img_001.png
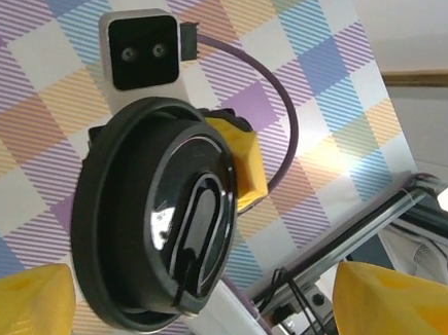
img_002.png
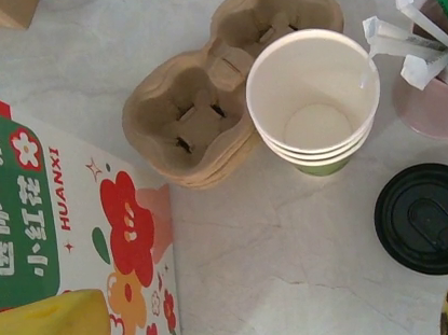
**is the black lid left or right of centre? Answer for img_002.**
Right

